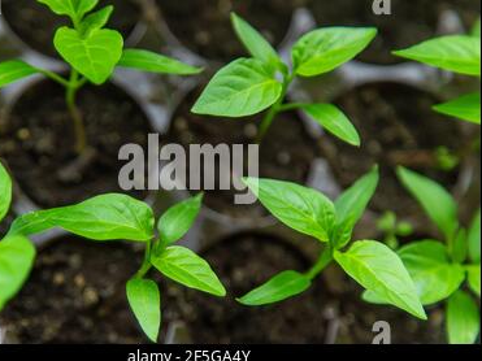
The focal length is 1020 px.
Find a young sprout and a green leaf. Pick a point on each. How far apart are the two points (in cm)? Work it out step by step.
Young sprout: pixel (135, 230), depth: about 29.4 cm
Green leaf: pixel (239, 90), depth: about 31.2 cm
Difference across the image: about 5.2 cm
Depth difference = 31.2 - 29.4 = 1.8 cm
Distance = sqrt(difference across the image^2 + depth difference^2) = sqrt(5.2^2 + 1.8^2) = 5.5 cm
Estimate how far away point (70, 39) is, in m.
0.298
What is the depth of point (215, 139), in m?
0.387
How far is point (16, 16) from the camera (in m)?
0.384
